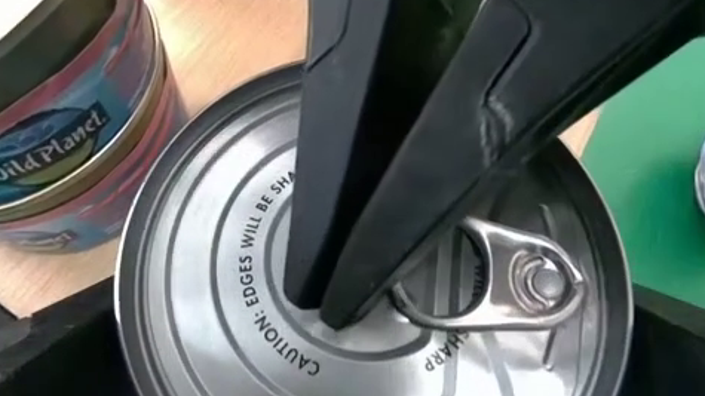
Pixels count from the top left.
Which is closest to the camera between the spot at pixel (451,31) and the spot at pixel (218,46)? the spot at pixel (451,31)
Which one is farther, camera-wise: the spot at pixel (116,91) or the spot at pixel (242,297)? the spot at pixel (116,91)
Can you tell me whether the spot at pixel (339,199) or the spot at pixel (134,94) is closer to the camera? the spot at pixel (339,199)
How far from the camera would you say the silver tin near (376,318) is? 7.6cm
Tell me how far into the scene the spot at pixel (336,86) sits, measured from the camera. 6.6cm
